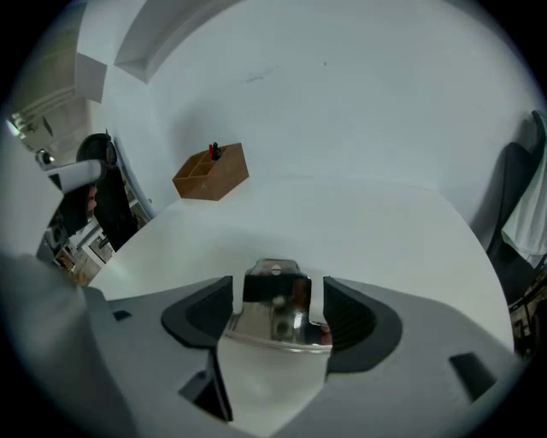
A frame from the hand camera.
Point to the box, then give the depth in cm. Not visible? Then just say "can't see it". (212, 173), 29 cm
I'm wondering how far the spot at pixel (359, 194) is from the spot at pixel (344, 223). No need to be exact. 11 cm
